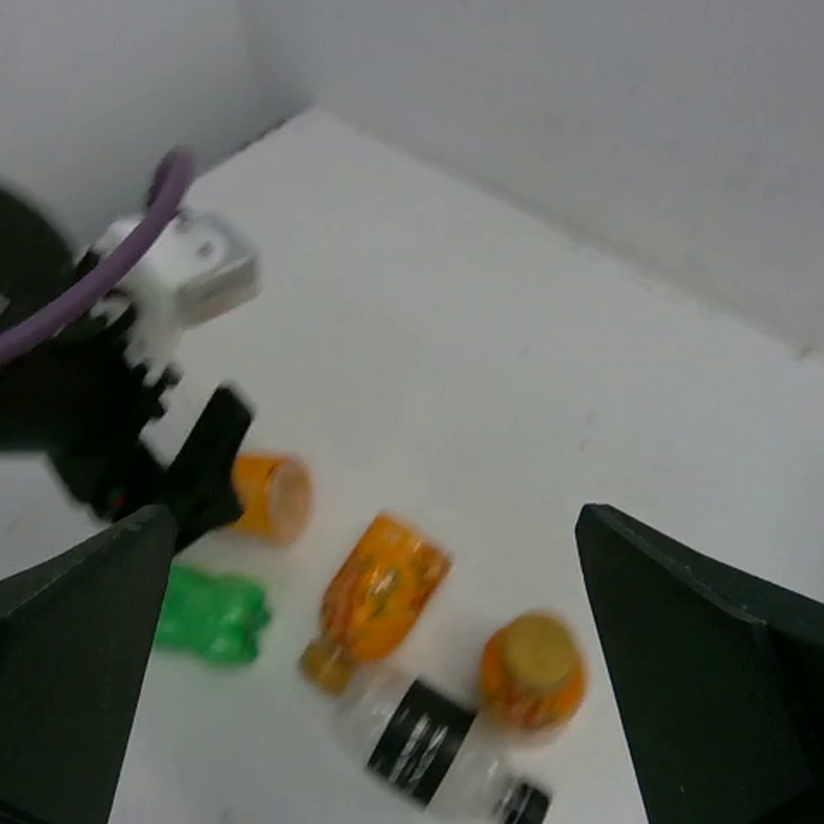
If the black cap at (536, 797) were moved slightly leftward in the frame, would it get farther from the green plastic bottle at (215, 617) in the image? no
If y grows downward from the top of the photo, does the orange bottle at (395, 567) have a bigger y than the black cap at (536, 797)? no
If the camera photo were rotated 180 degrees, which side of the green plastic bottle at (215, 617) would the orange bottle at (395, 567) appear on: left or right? left
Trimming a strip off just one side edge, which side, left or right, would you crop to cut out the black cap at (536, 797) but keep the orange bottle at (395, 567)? right
